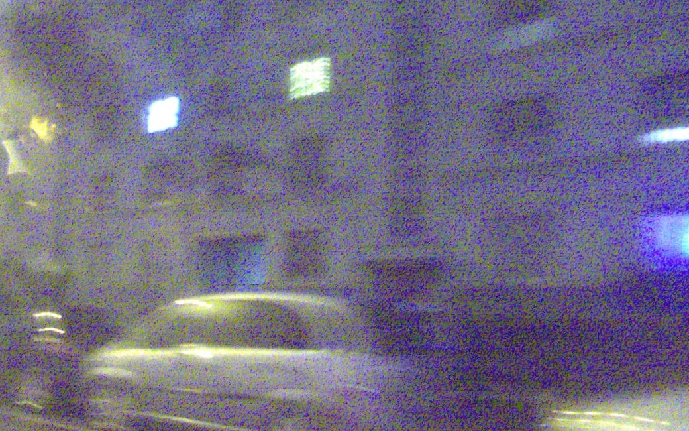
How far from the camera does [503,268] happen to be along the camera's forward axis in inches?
736

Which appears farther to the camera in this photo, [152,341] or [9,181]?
[9,181]

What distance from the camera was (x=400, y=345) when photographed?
17.8 ft

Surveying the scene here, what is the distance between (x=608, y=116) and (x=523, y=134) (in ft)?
6.65

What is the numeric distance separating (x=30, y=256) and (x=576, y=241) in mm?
24187

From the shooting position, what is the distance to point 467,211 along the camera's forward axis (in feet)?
63.0

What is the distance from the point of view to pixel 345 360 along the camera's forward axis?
5.45m

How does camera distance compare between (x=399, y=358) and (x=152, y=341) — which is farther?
(x=152, y=341)

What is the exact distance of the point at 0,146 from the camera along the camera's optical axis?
106 ft

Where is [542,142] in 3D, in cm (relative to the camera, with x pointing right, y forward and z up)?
(503, 1877, 179)

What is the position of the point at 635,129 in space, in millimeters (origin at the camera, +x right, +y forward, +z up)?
(6721, 17449, 1898)

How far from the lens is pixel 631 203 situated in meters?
17.3

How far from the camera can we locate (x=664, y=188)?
55.6 ft

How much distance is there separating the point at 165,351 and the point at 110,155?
23000mm

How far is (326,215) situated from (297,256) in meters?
1.77

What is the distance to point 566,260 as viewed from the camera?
1779cm

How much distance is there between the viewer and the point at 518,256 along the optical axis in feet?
60.9

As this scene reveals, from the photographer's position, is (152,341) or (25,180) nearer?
(152,341)

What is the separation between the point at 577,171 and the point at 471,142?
2.84 m

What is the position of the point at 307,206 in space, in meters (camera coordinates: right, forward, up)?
(-1.25, 21.93, 0.29)

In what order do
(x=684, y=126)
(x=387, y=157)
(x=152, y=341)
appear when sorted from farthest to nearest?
(x=387, y=157), (x=684, y=126), (x=152, y=341)

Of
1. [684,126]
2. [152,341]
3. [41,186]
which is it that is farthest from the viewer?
[41,186]

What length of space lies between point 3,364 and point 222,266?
17.7 metres
